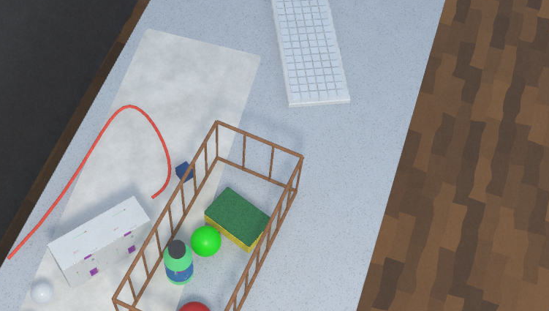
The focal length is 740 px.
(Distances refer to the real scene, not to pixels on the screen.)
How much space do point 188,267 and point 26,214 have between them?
0.949m

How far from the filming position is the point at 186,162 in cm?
142.6

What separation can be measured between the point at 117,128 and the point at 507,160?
127.3 cm

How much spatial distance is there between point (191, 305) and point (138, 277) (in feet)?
0.437

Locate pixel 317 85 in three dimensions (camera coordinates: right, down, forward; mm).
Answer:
(90, -147, 1548)

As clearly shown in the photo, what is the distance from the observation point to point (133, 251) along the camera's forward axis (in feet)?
4.408

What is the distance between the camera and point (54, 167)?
213.5cm

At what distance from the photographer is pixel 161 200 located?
1410mm

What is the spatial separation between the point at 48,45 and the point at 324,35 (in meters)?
0.767

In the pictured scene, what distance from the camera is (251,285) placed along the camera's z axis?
1.329 metres

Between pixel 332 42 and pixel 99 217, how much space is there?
0.644m

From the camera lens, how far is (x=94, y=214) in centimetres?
138.7

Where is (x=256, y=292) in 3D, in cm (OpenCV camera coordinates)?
(-3.3, 24.6, 133.0)

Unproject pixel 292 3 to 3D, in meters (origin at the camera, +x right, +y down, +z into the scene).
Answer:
(0.039, -0.341, 1.661)

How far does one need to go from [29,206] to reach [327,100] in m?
0.995

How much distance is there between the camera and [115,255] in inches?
51.56

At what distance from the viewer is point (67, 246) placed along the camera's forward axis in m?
1.252

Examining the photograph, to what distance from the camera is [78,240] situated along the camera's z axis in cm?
125.9
